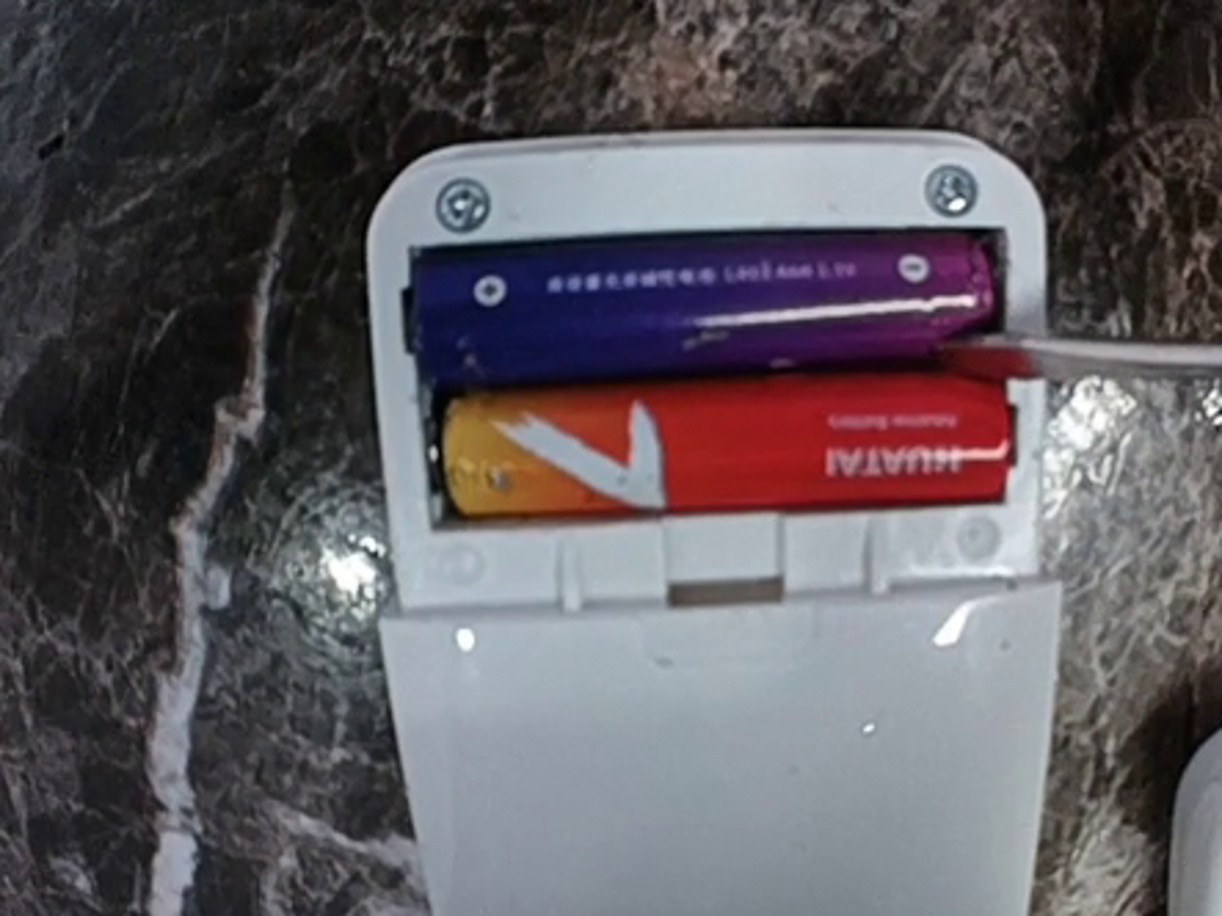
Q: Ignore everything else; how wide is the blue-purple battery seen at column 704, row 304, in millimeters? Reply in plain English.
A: Edge to edge, the blue-purple battery seen at column 704, row 304 spans 10 mm.
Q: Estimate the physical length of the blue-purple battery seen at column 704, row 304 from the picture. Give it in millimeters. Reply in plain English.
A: In real life, the blue-purple battery seen at column 704, row 304 is about 45 mm long.
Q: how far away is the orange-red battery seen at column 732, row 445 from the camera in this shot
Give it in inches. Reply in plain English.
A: The estimated depth of the orange-red battery seen at column 732, row 445 from the camera is 3 in.
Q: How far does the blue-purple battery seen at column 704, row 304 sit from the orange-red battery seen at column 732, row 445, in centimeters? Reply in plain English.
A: As the crow flies, the orange-red battery seen at column 732, row 445 to the blue-purple battery seen at column 704, row 304 is 1 cm.
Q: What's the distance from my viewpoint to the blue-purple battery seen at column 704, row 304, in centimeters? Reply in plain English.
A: In camera coordinates, the blue-purple battery seen at column 704, row 304 has a depth of 7 cm.
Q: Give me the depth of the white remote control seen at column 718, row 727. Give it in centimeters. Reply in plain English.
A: The z-distance from the camera to the white remote control seen at column 718, row 727 is 7 cm.
